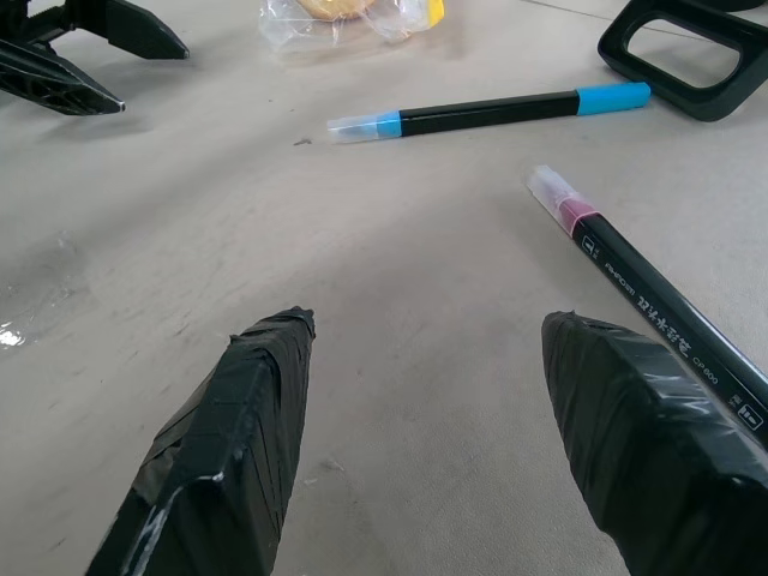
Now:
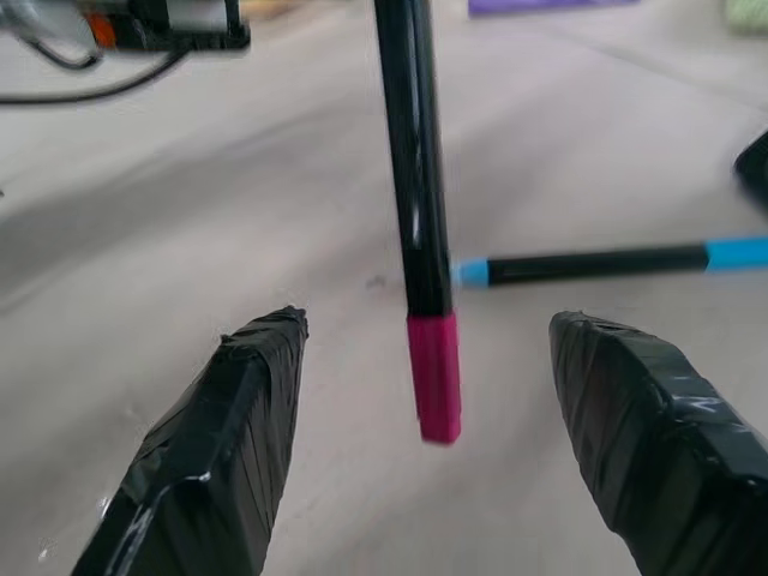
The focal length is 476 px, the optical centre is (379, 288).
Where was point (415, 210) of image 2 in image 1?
moved
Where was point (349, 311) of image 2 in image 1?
[278, 160]
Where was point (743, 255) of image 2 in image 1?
[605, 100]
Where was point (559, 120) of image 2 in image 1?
[463, 37]
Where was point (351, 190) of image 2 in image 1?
[280, 86]
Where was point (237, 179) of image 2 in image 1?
[173, 86]
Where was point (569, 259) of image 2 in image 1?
[468, 110]
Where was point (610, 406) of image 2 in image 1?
on the gripper
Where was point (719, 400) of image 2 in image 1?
on the gripper
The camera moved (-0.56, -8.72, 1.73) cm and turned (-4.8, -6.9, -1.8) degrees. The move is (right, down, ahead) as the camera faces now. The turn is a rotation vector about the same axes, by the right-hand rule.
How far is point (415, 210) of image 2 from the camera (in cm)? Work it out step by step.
Same point in image 1: it moved, so can't triangulate
Depth by eye ≈ 9.5 cm
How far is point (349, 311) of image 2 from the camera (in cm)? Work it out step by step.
Same point in image 1: (278, 160)
Lens distortion: small
Corrected for the turn = (278, 160) rotated by (4.8, 6.9, 1.8) degrees = (340, 117)
Disparity in y = 117 - 311 = -194 px
Pixels from centre = 117 - 288 = -171 px
Depth = (focal length * move down - pixels from centre * move ahead) / disparity = (476 * (-8.72) - (-171) * 1.73) / (-194) = (-4150.72 - (-295.83)) / (-194) = -3854.89 / (-194) = 19.9 cm
